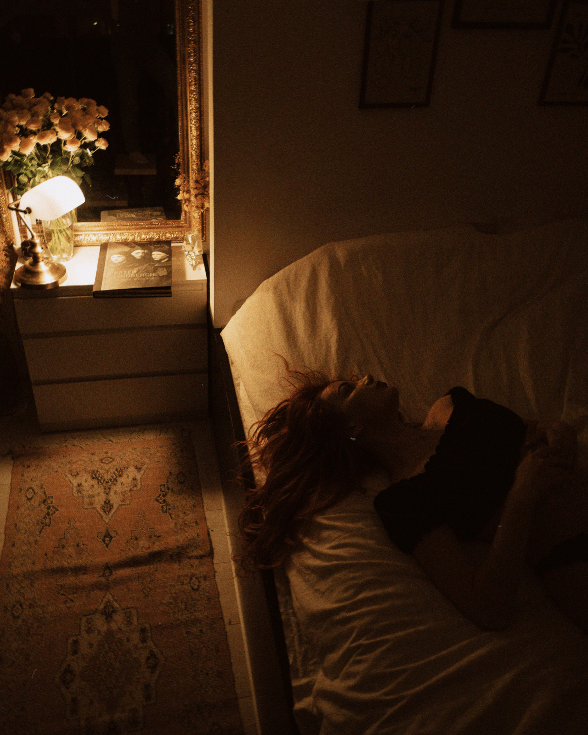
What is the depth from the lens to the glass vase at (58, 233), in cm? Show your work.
Edge pixels: (67, 212), (66, 261)
Actual span parallel to the image plane: about 17.9 cm
Apparent span = sqrt((67 - 66)^2 + (261 - 212)^2) = 49 px
Focal length: about 650 px
Distance from the camera = focal length * actual span / apparent span = 650 * 17.9 / 49 = 237.4 cm
